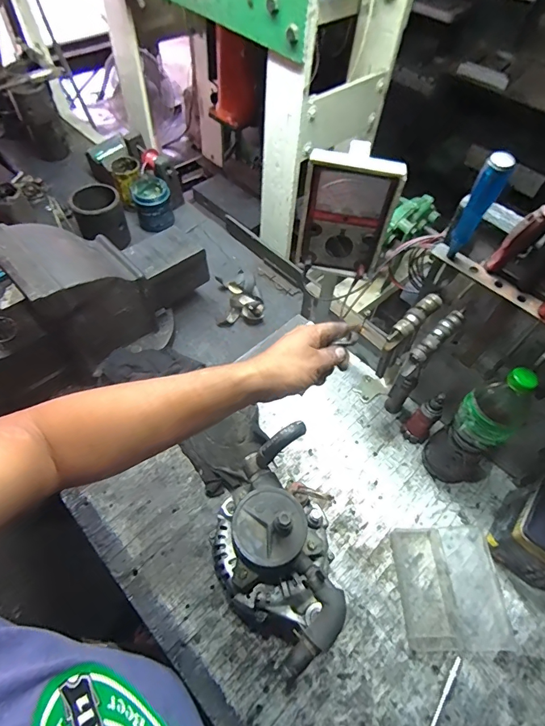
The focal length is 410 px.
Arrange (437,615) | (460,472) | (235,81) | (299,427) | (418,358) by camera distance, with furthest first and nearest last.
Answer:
(235,81)
(460,472)
(437,615)
(418,358)
(299,427)

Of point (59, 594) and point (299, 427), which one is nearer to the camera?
point (299, 427)

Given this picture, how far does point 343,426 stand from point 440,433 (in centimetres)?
17.0

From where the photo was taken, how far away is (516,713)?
21.33 inches

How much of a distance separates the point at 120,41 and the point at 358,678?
1.66m

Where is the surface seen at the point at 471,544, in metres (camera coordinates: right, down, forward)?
(0.320, 0.292, 0.654)

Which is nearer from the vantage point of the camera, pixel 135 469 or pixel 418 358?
pixel 418 358

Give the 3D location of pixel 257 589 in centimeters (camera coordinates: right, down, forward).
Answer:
(-1.6, 24.8, 44.4)

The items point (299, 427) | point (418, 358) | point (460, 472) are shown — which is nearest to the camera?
point (299, 427)

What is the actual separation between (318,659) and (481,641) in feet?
0.77

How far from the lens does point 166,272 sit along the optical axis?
810 mm

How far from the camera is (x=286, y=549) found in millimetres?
404

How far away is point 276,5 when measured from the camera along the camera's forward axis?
0.76 meters

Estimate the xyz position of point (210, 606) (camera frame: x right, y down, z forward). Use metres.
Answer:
(-0.091, 0.355, 0.594)

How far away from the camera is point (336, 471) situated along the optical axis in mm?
713

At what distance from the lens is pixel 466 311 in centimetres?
57.7

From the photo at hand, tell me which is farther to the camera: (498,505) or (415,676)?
(498,505)

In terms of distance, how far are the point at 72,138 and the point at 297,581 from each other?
1424mm

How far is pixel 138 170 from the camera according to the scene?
3.550 feet

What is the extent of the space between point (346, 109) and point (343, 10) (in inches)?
8.28

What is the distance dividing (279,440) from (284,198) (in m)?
0.82

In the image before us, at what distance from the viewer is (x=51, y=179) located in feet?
3.81

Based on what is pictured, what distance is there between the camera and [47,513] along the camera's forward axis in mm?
1326
